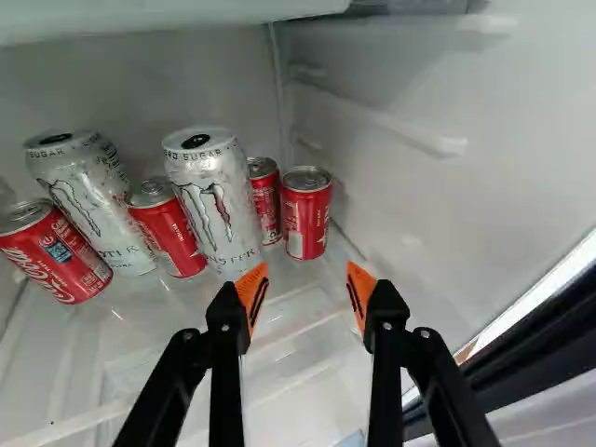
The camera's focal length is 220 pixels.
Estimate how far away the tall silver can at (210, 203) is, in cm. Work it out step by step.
Real span: about 6.1 cm
Opposite edges: (185, 214), (250, 187)
Span in pixels = sqrt((250 - 185)^2 + (214 - 187)^2) = 70 px
Depth = focal length * real span / span in pixels = 220 * 6.1 / 70 = 19.2 cm
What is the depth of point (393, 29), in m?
0.15
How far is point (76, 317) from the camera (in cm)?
30.0
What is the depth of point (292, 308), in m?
0.43
